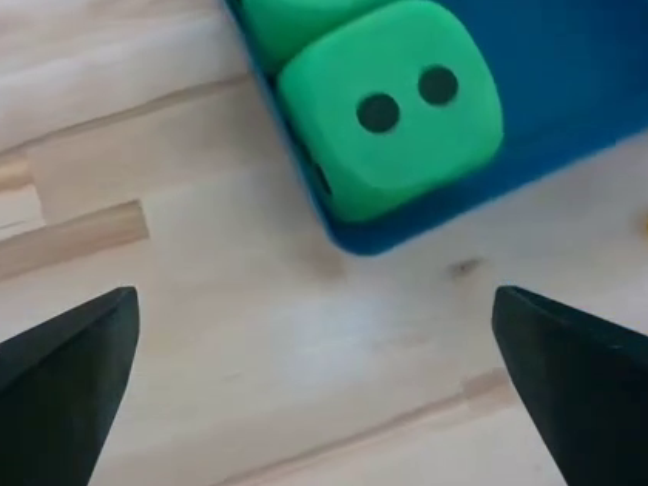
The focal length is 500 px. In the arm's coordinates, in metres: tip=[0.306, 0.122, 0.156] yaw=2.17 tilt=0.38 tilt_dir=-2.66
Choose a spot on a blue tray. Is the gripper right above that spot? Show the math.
Blue tray: pixel (614, 20)
Going straight down, the gripper lands at: (278, 261)
Offset right in the picture ~ 0.199 m
Offset up in the picture ~ 0.140 m
Picture right, in the arm's axes = (cos(yaw), sin(yaw)) = (cos(2.17), sin(2.17)) = (-0.564, 0.826)
Picture up, in the arm's axes = (-sin(yaw), cos(yaw)) = (-0.826, -0.564)
Move = offset right * picture right + offset up * picture up = 0.199 * (-0.564, 0.826) + 0.140 * (-0.826, -0.564) = (-0.228, 0.085) m
Target = tip + move = (0.306, 0.122) + (-0.228, 0.085) = (0.078, 0.207) m
Distance to move = sqrt((-0.228)**2 + 0.085**2) = 0.243 m
Lined up (within 0.02 m)? 0.243 >= 0.02, so no
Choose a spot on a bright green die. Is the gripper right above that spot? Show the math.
Bright green die: pixel (388, 88)
Going straight down, the gripper lands at: (278, 261)
Offset right in the picture ~ 0.040 m
Offset up in the picture ~ 0.074 m
Picture right, in the arm's axes = (cos(yaw), sin(yaw)) = (cos(2.17), sin(2.17)) = (-0.564, 0.826)
Picture up, in the arm's axes = (-sin(yaw), cos(yaw)) = (-0.826, -0.564)
Move = offset right * picture right + offset up * picture up = 0.040 * (-0.564, 0.826) + 0.074 * (-0.826, -0.564) = (-0.084, -0.009) m
Target = tip + move = (0.306, 0.122) + (-0.084, -0.009) = (0.222, 0.113) m
Distance to move = sqrt((-0.084)**2 + (-0.009)**2) = 0.084 m
Lined up (within 0.02 m)? 0.084 >= 0.02, so no
